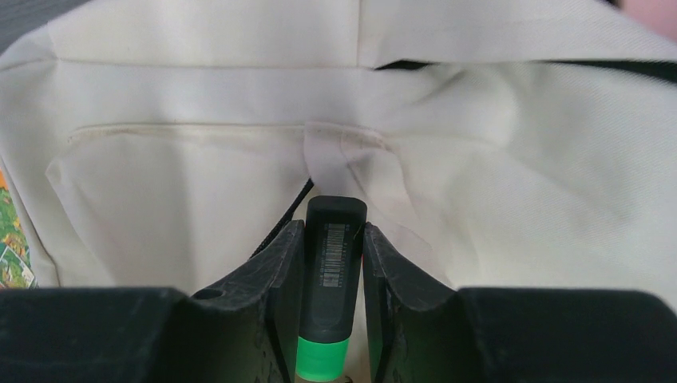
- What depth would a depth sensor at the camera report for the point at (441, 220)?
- 17.7 centimeters.
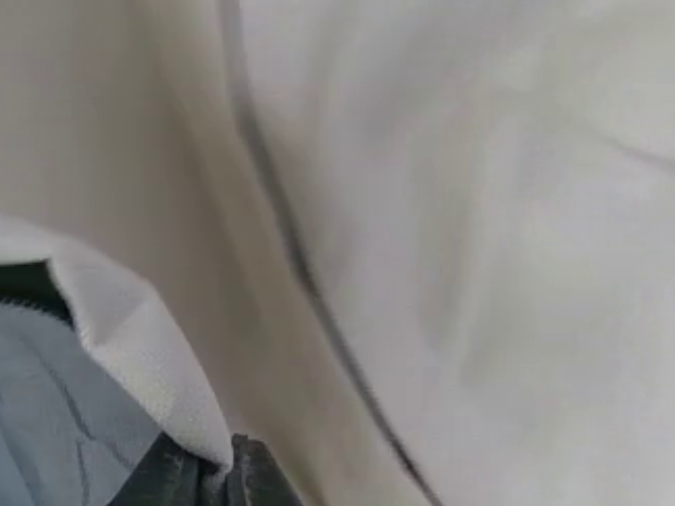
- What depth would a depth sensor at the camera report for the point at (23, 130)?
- 18.1 centimeters.
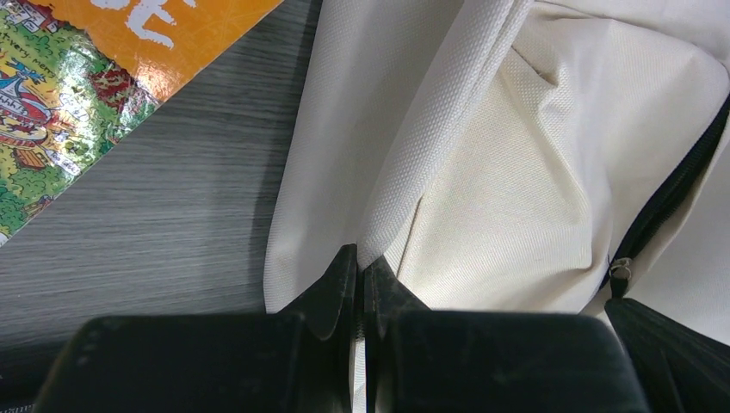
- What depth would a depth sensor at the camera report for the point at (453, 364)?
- 3.1 centimeters.
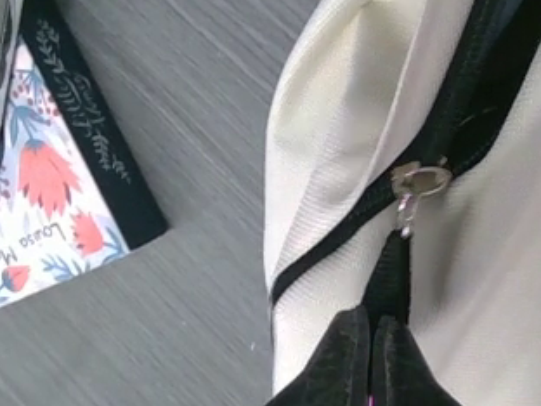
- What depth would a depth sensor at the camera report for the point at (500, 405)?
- 22.7 centimeters.
